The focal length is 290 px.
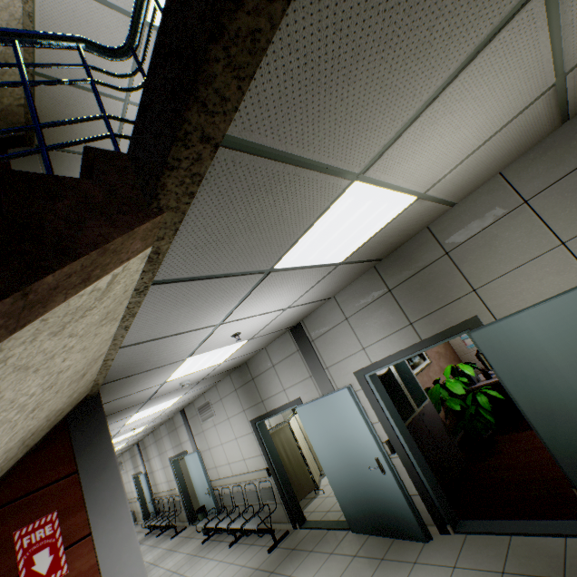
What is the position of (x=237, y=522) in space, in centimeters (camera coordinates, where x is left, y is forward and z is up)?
(110, 621, -499)

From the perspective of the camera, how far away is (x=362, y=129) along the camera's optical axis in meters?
1.37

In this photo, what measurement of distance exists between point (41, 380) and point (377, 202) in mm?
2257

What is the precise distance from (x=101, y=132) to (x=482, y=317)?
220 inches

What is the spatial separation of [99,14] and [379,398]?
5.72m

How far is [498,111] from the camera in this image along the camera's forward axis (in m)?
1.79

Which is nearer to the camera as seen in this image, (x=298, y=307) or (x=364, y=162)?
(x=364, y=162)

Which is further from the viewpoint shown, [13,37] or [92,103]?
[92,103]

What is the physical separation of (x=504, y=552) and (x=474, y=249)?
10.3 feet

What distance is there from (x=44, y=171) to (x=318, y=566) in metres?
7.14

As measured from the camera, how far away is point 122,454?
48.8ft

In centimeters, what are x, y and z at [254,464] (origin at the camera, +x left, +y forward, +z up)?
(76, 650, -395)

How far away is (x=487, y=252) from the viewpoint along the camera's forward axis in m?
2.99

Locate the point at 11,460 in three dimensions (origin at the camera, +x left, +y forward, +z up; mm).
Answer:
(1964, 2057, -1218)

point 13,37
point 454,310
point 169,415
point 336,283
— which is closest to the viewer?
point 13,37

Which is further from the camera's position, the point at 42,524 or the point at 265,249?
the point at 42,524

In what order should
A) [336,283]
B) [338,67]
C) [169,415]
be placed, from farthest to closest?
[169,415]
[336,283]
[338,67]

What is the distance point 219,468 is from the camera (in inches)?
304

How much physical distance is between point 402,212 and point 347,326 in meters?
2.13

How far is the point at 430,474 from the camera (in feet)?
12.6

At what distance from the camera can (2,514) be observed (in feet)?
7.27

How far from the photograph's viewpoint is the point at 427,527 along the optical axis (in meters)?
3.78

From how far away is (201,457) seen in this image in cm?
801
